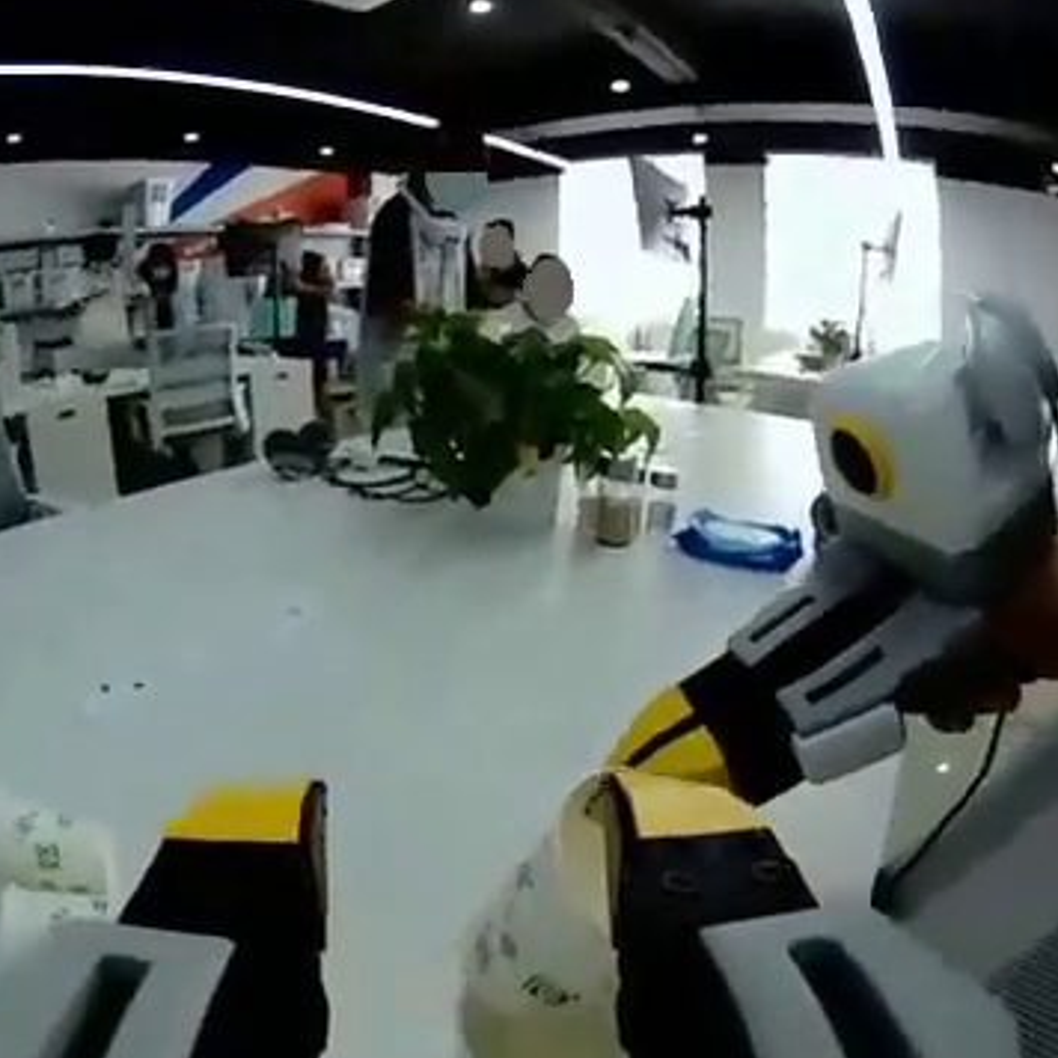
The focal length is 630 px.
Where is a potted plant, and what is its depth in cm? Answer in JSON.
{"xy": [497, 411], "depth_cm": 76.8}
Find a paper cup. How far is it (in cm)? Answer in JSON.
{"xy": [37, 845], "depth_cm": 25.8}
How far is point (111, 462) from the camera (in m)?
2.606
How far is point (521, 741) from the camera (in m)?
0.468
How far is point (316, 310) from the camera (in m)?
4.188
